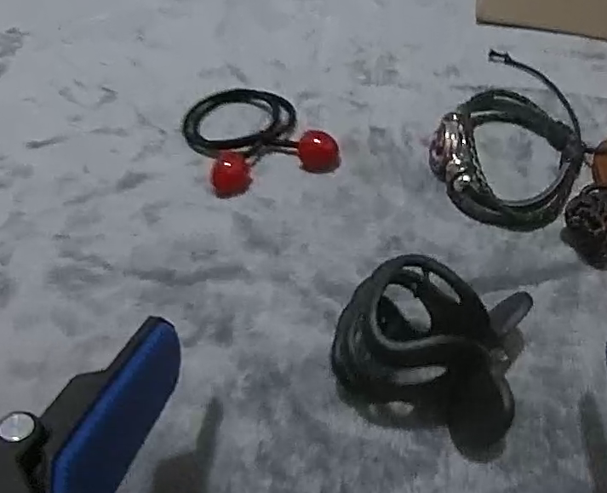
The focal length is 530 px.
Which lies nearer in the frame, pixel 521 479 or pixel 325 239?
pixel 521 479

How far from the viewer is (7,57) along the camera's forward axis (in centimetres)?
32.1

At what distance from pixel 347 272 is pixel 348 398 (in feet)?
0.151

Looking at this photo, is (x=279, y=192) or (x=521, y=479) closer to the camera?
(x=521, y=479)

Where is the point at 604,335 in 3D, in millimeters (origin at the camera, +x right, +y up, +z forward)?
(94, -31, 146)

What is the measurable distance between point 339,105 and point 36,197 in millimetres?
149

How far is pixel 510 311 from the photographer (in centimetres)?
13.7

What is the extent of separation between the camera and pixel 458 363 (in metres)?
0.122

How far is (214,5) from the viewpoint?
0.330 m

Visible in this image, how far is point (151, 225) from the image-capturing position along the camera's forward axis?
0.202 m

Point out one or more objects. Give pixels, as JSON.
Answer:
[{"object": "cherry hair tie", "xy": [262, 136]}, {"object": "dark leather bracelet", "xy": [504, 154]}]

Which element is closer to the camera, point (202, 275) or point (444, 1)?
point (202, 275)

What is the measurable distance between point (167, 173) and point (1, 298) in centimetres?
9.0

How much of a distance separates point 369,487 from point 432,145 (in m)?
0.134

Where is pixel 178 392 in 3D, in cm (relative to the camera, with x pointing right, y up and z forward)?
(-3.9, -4.5, 15.5)

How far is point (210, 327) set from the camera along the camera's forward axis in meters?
0.169

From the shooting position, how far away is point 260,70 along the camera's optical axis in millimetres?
267

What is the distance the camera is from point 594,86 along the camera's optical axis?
22.9 cm
